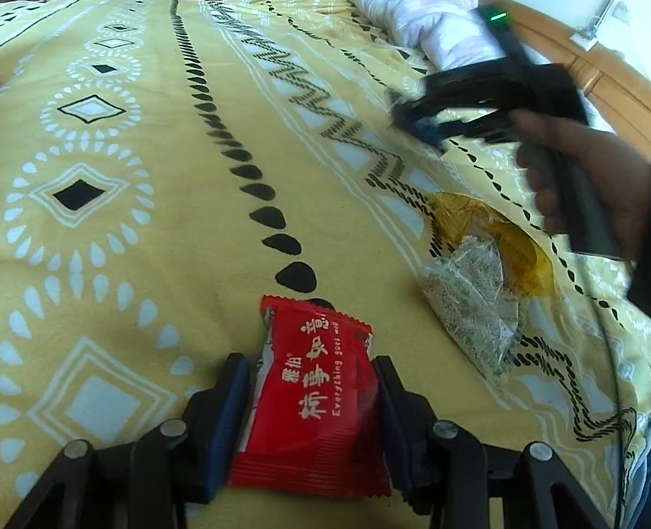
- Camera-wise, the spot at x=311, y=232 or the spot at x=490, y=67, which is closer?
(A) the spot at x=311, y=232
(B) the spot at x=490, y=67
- A
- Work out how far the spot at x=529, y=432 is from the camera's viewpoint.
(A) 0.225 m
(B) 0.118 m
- B
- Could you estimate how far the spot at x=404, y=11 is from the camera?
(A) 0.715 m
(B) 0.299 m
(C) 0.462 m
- A
